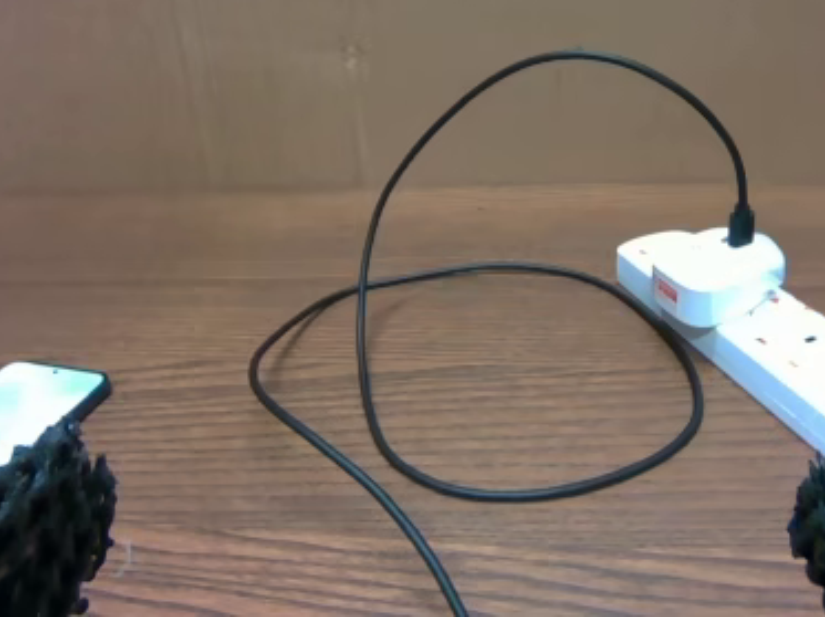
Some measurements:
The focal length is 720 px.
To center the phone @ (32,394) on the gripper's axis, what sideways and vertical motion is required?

You'd move 245 mm left and 183 mm down.

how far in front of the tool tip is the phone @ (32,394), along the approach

Looks like 245 mm.

